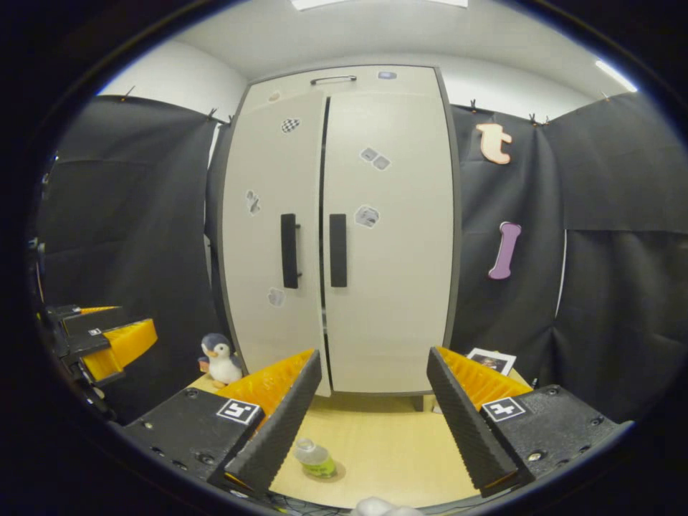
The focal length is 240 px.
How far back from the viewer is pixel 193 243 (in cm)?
104.7

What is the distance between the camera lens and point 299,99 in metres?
0.402

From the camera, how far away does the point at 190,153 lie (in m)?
0.933

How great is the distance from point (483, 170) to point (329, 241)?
0.864 metres

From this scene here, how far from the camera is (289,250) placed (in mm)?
430

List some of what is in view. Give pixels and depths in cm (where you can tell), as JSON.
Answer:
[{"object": "coaster", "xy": [331, 474]}, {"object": "handles", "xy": [289, 251], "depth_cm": 43.0}]

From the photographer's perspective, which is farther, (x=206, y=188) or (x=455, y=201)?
(x=206, y=188)

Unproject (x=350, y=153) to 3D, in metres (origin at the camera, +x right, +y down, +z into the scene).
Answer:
(0.009, -0.229, 0.403)

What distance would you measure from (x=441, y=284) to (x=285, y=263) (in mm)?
305

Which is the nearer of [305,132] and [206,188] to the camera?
[305,132]

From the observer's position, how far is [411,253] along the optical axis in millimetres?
414

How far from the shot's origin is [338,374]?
469 mm

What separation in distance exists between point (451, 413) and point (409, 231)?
0.367 metres

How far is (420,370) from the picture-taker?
43.8 cm

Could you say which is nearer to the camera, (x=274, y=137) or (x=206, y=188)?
(x=274, y=137)

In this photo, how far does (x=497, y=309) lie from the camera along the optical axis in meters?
0.857

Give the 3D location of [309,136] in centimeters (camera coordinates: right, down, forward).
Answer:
(-7.6, -28.3, 40.9)

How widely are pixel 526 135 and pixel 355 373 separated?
54.45 inches
